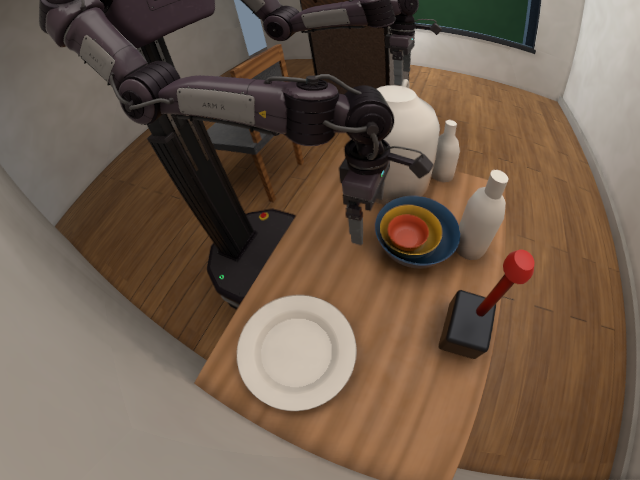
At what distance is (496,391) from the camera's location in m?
0.926

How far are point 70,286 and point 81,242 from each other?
7.427 feet

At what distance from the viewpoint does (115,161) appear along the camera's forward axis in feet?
8.927

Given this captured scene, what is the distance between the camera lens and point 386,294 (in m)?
0.524

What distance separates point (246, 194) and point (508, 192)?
1825 mm

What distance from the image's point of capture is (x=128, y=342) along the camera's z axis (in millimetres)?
402

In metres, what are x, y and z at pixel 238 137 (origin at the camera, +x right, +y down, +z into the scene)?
(-0.471, -0.592, 1.485)

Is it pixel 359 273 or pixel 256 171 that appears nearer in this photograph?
pixel 359 273

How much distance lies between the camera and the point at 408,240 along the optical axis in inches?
22.28

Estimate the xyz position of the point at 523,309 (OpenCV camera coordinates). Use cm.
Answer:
(103.2, 35.3, 111.7)

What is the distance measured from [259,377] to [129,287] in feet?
5.250

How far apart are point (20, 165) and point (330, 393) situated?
355.7 centimetres

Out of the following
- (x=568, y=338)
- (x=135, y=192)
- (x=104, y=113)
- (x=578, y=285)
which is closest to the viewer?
(x=568, y=338)

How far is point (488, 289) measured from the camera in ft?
1.610

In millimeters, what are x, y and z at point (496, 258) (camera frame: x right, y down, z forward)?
(390, 41, 528)

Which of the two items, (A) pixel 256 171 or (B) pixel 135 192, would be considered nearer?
(A) pixel 256 171

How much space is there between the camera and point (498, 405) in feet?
2.906

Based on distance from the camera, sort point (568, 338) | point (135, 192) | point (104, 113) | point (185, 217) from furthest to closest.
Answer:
point (104, 113)
point (135, 192)
point (185, 217)
point (568, 338)

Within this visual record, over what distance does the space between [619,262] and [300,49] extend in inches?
180.51

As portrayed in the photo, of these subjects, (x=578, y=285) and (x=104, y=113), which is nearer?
(x=578, y=285)

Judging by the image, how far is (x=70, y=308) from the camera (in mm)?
288

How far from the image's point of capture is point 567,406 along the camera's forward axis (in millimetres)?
768

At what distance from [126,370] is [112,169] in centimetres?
340.9
